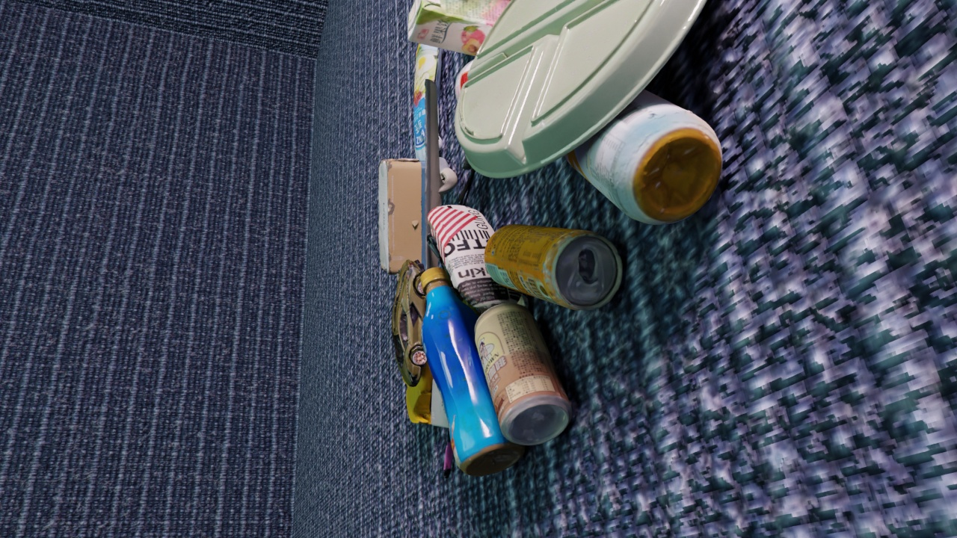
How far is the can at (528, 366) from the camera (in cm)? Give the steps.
Edge pixels: (497, 305), (543, 443)
Physical size ≈ 12.2 cm
Size in pixels = √((543 − 497)² + (443 − 305)²) = 145 px
Focal length ≈ 690 px
Depth = focal length × physical size / size in pixels = 690 × 12.2 / 145 = 58.1 cm
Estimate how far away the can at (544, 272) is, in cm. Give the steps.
Edge pixels: (487, 240), (620, 283)
Physical size ≈ 11.2 cm
Size in pixels = √((620 − 487)² + (283 − 240)²) = 140 px
Depth = focal length × physical size / size in pixels = 690 × 11.2 / 140 = 55.2 cm
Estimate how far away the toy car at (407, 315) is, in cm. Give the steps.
Edge pixels: (409, 259), (411, 386)
Physical size ≈ 15.8 cm
Size in pixels = √((411 − 409)² + (386 − 259)²) = 127 px
Depth = focal length × physical size / size in pixels = 690 × 15.8 / 127 = 85.8 cm
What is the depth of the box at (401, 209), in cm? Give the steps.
Edge pixels: (396, 159), (395, 274)
Physical size ≈ 16.9 cm
Size in pixels = √((396 − 395)² + (274 − 159)²) = 115 px
Depth = focal length × physical size / size in pixels = 690 × 16.9 / 115 = 101.4 cm
